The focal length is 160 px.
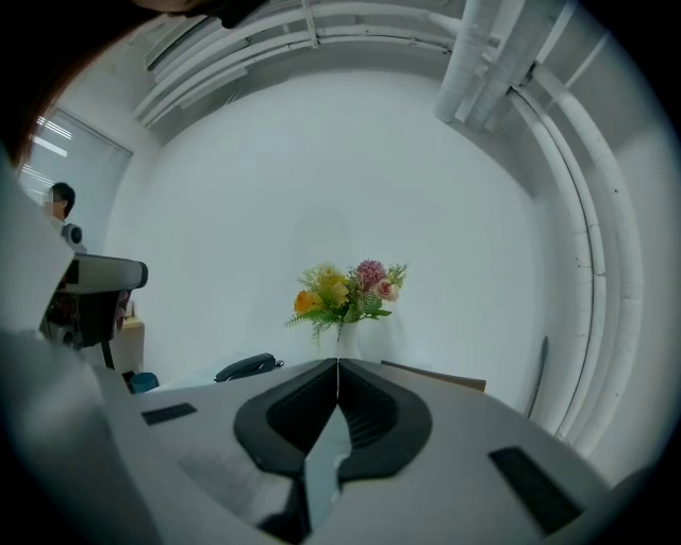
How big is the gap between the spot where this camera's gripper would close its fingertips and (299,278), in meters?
0.523

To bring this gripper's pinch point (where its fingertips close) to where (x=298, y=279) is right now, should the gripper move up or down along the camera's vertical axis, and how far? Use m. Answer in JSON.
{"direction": "up", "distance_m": 0.040}

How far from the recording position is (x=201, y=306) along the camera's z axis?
64.9 cm

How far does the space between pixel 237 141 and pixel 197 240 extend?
2.166 feet

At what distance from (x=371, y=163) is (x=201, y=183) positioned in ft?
3.288

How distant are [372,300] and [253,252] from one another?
0.556 meters

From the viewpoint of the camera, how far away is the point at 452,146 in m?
0.578

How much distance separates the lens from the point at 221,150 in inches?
28.74

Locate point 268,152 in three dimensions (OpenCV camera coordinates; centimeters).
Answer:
(-37.7, -64.5, 67.6)

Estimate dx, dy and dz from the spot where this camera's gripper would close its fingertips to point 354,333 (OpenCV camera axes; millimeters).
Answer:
(41, 86, 267)

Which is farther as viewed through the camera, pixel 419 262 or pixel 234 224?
pixel 234 224

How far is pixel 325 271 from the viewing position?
35.1 centimetres

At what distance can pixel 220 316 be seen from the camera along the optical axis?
630mm

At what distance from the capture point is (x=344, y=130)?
0.641 meters

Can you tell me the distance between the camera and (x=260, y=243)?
25.00 inches

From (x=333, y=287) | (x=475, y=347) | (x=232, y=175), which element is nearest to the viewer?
(x=333, y=287)

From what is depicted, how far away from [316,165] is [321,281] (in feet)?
1.925

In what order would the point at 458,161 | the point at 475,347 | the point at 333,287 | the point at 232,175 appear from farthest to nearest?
the point at 232,175 → the point at 458,161 → the point at 475,347 → the point at 333,287

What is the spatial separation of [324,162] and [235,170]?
0.504 m

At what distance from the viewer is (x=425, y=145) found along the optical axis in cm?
59.3

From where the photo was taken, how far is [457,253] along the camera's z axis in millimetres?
547

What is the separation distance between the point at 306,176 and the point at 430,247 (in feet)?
1.968

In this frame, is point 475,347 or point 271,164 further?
point 271,164

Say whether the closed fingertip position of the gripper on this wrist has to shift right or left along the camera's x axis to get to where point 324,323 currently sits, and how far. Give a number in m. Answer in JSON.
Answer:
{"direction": "left", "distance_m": 0.028}

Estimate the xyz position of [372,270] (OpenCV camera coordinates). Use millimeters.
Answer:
(68, -11, 336)

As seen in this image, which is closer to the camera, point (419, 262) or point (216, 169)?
point (419, 262)

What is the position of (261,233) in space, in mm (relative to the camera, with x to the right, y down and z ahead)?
(-343, -183, 638)
